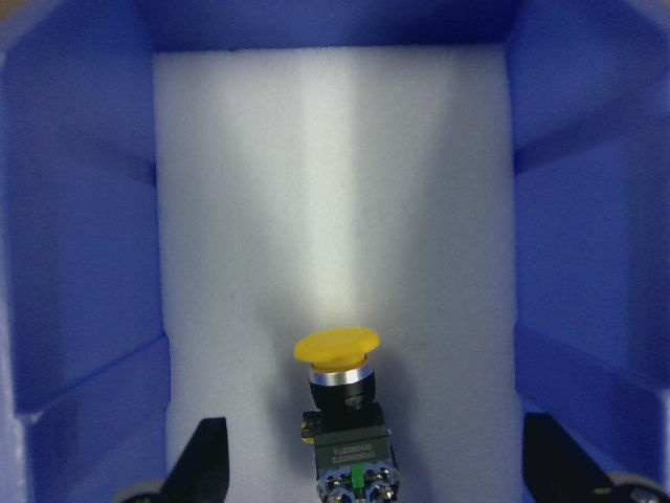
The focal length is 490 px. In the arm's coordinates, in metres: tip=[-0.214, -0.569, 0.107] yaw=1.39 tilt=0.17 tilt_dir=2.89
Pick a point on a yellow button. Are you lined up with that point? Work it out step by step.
Yellow button: pixel (340, 402)
Where the gripper would land: (363, 391)
Gap right in the image ≈ -0.009 m
Gap up in the image ≈ -0.005 m
Image right, in the arm's axes = (cos(yaw), sin(yaw)) = (cos(1.39), sin(1.39)) = (0.180, 0.984)
Image up, in the arm's axes = (-sin(yaw), cos(yaw)) = (-0.984, 0.180)
Move = gap right × image right + gap up × image up = -0.009 × (0.180, 0.984) + (-0.005) × (-0.984, 0.180) = (0.003, -0.010) m
Target = tip + move = (-0.214, -0.569) + (0.003, -0.010) = (-0.211, -0.579) m
Distance to move = √(0.003² + (-0.010)²) = 0.010 m
Lined up (within 0.02 m)? 0.010 < 0.02, so yes
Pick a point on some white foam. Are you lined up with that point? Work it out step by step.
White foam: pixel (335, 178)
Where the gripper would land: (363, 391)
Gap right in the image ≈ -0.010 m
Gap up in the image ≈ 0.098 m
Image right, in the arm's axes = (cos(yaw), sin(yaw)) = (cos(1.39), sin(1.39)) = (0.180, 0.984)
Image up, in the arm's axes = (-sin(yaw), cos(yaw)) = (-0.984, 0.180)
Move = gap right × image right + gap up × image up = -0.010 × (0.180, 0.984) + 0.098 × (-0.984, 0.180) = (-0.098, 0.008) m
Target = tip + move = (-0.214, -0.569) + (-0.098, 0.008) = (-0.312, -0.561) m
Distance to move = √((-0.098)² + 0.008²) = 0.098 m
Lined up (within 0.02 m)? 0.098 ≥ 0.02, so no
